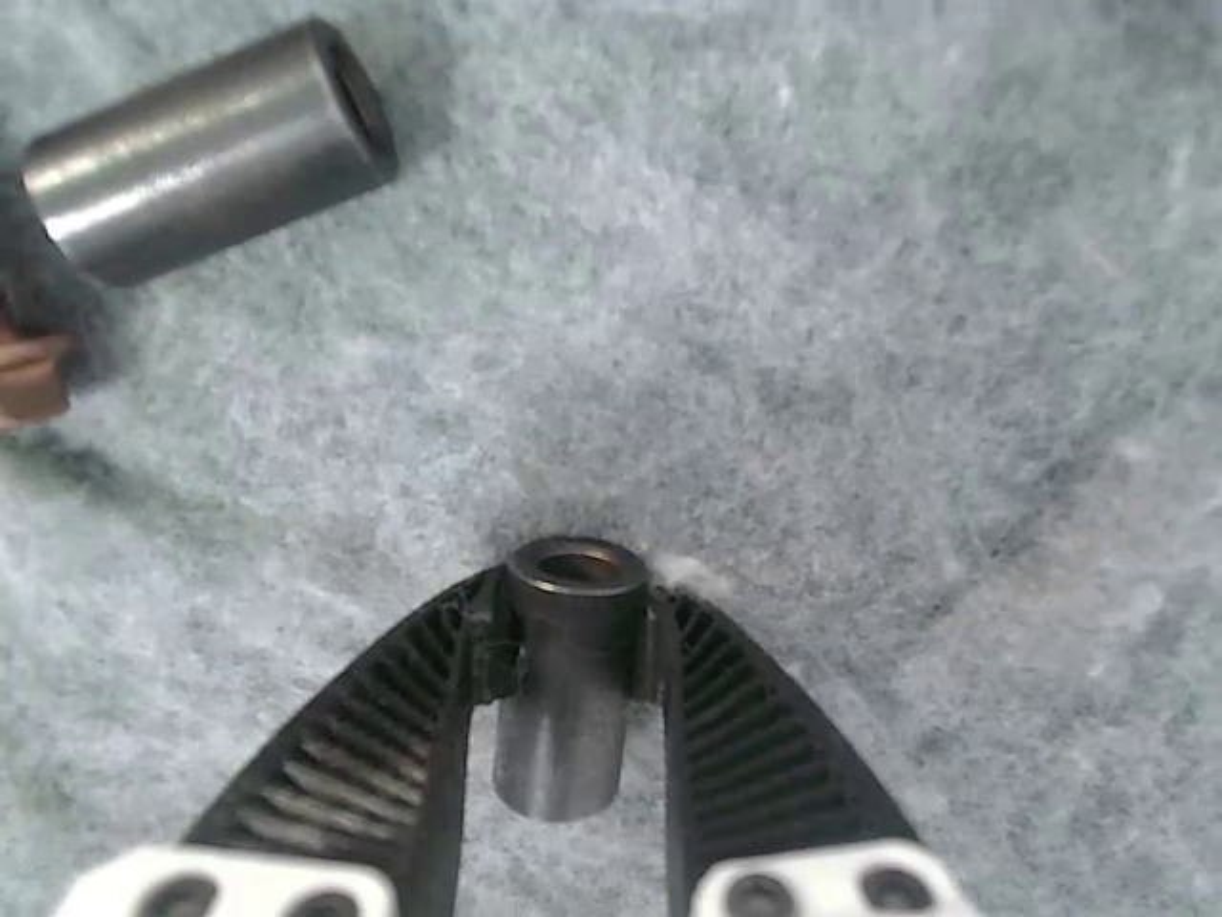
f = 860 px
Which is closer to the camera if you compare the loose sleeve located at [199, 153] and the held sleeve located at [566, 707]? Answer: the loose sleeve
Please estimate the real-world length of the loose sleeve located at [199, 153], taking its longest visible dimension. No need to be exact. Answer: 4 cm
